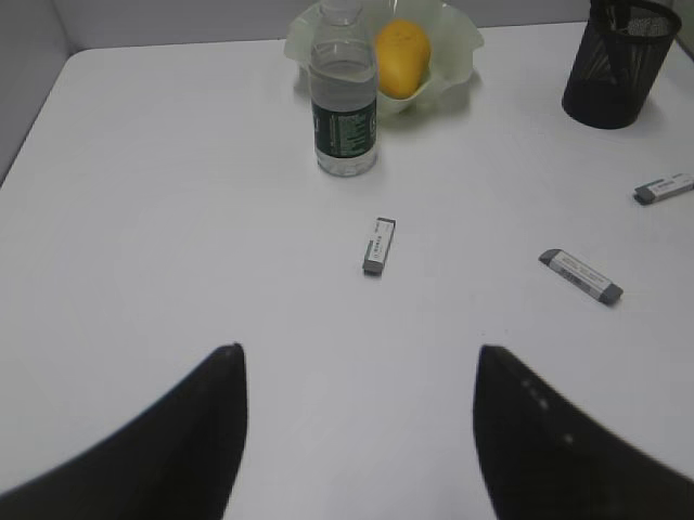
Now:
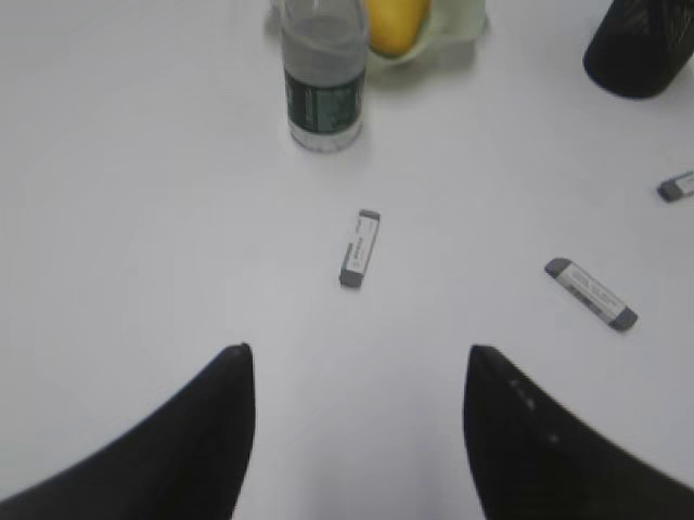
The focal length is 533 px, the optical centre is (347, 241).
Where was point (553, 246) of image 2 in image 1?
[545, 241]
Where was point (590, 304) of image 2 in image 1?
[580, 283]
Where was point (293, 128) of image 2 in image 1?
[320, 157]
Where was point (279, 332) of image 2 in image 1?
[311, 309]
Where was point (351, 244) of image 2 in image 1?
[371, 241]
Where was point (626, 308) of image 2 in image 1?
[611, 283]
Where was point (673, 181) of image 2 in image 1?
[646, 187]
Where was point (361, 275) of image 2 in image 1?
[381, 266]
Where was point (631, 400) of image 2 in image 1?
[622, 357]
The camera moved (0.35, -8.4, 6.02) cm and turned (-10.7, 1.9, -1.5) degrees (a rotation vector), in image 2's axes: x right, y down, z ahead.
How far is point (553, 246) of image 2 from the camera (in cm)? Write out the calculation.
Same point in image 1: (545, 241)
Lens distortion: small
With the camera's turn undone = (545, 241) rotated by (10.7, -1.9, 1.5) degrees = (529, 146)
Shift in y = 146 - 246 = -100 px
Pixels from centre = 146 - 241 = -95 px
Depth = (focal length * move down - pixels from centre * move ahead) / shift = (533 * (-8.4) - (-95) * 6.02) / (-100) = (-4477.2 - (-571.9)) / (-100) = -3905.3 / (-100) = 39.1 cm
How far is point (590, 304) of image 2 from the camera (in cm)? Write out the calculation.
Same point in image 1: (580, 283)
Lens distortion: small
With the camera's turn undone = (580, 283) rotated by (10.7, -1.9, 1.5) degrees = (560, 189)
Shift in y = 189 - 304 = -115 px
Pixels from centre = 189 - 241 = -52 px
Depth = (focal length * move down - pixels from centre * move ahead) / shift = (533 * (-8.4) - (-52) * 6.02) / (-115) = (-4477.2 - (-313.04)) / (-115) = -4164.16 / (-115) = 36.2 cm
